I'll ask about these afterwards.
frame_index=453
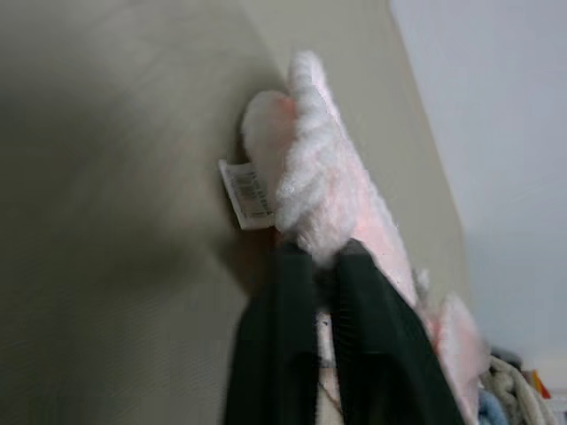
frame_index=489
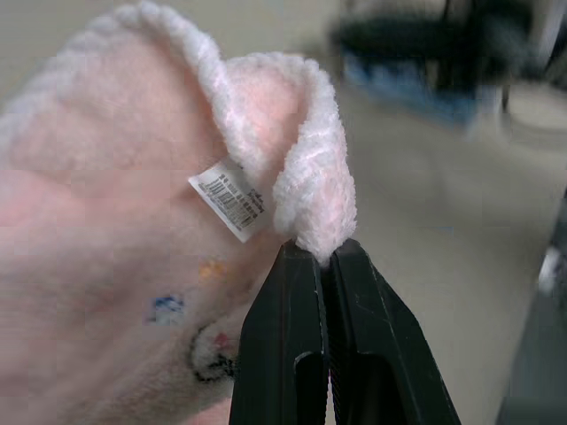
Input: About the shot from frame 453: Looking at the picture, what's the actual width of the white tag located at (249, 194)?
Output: About 1.1 cm.
